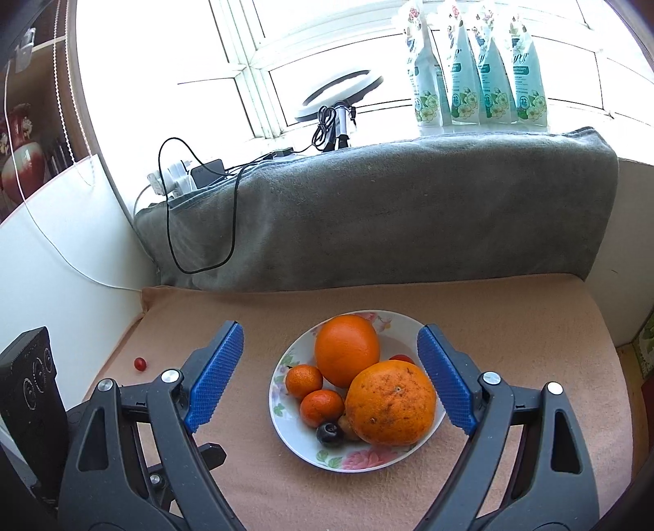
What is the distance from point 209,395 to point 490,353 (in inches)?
10.31

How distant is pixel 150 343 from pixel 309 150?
460 millimetres

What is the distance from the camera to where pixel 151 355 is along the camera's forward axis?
35.7 centimetres

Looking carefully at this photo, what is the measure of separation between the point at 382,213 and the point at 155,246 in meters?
0.470

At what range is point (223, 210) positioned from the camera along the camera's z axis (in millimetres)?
326

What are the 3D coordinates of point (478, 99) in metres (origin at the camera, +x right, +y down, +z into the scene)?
(0.238, -0.251, 0.288)

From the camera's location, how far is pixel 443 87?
297 mm

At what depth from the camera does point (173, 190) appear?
1.202 ft

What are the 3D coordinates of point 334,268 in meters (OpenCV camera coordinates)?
(0.008, 0.014, 0.328)

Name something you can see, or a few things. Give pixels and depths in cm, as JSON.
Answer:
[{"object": "plate", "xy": [282, 404], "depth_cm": 22.0}, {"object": "tomato", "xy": [140, 362], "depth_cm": 32.7}]

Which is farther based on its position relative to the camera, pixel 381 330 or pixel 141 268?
pixel 141 268

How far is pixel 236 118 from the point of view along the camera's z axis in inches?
34.57

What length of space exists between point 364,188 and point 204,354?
21.7 centimetres

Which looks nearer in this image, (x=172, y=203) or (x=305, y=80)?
(x=172, y=203)

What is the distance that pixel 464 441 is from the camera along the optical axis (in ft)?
0.502

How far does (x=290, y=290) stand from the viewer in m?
0.372

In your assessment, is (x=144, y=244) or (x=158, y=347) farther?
(x=144, y=244)

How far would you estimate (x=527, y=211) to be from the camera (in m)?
0.208
